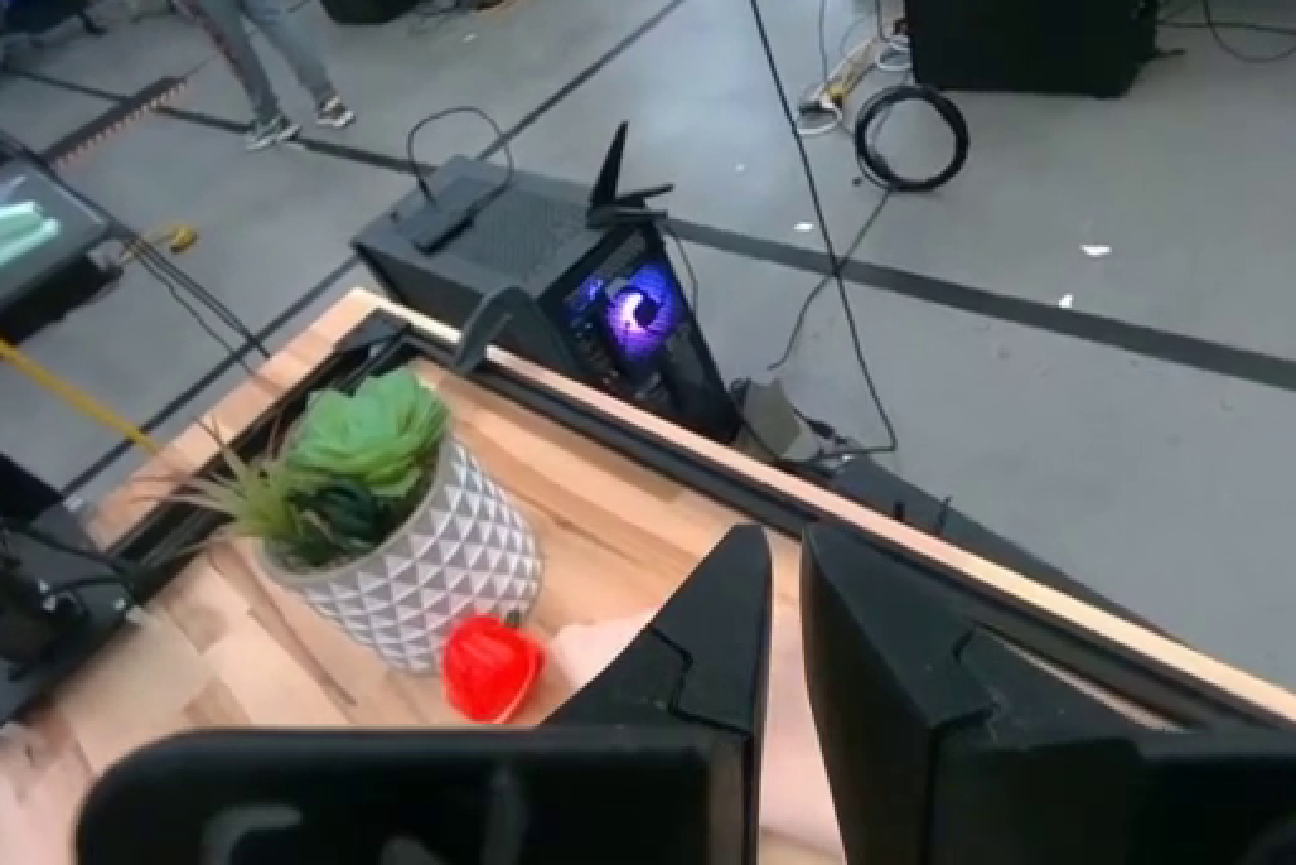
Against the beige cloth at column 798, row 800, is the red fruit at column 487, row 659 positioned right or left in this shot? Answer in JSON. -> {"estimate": "left"}
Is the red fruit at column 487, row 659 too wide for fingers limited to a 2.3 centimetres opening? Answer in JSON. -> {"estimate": true}
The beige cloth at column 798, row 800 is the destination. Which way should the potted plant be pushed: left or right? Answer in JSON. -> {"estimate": "right"}
